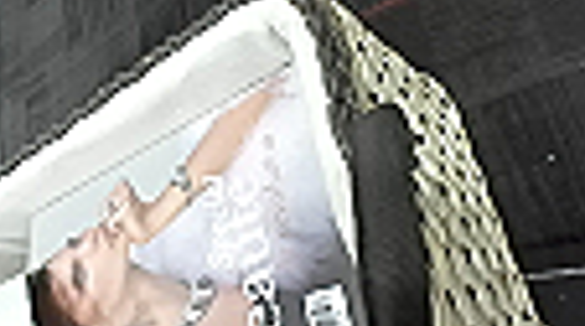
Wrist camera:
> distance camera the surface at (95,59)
54.2 in
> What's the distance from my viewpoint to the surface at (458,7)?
30.1 in
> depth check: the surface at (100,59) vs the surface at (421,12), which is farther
the surface at (100,59)
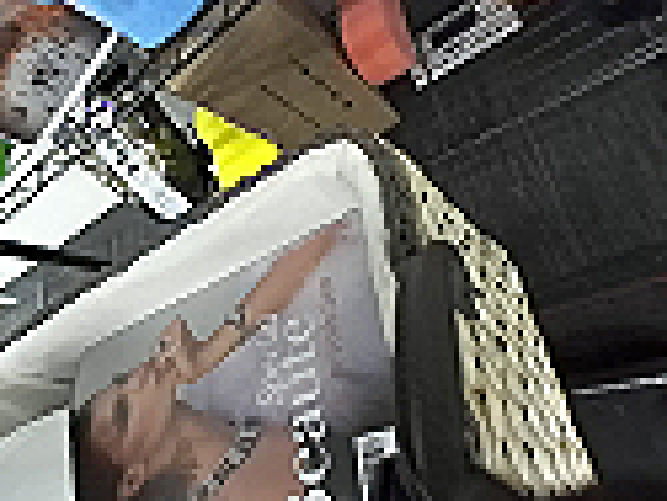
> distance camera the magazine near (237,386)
10.2 in
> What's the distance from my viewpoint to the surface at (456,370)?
5.2 in
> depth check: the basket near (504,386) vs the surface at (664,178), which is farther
the surface at (664,178)
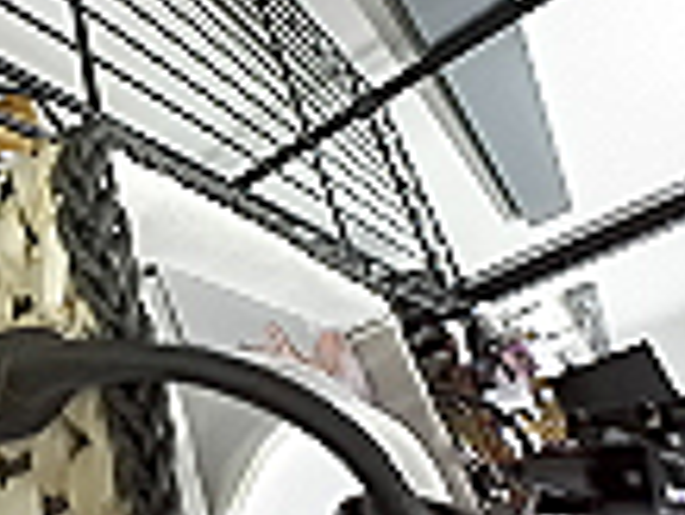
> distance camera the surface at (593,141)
49.5 in
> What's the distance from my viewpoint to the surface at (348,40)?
31.2 in
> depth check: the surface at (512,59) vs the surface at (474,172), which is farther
the surface at (474,172)
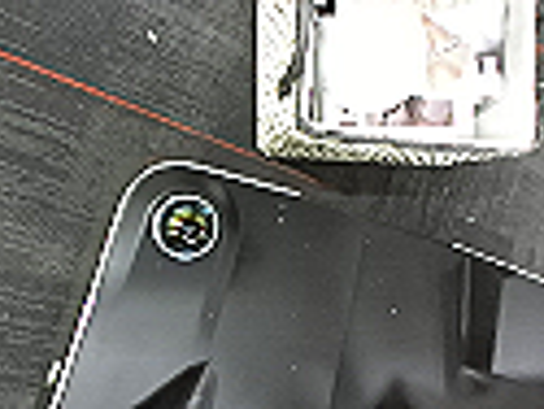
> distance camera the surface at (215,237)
13.0 in
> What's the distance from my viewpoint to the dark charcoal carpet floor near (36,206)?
20.8 in
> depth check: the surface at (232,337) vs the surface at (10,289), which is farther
the surface at (10,289)
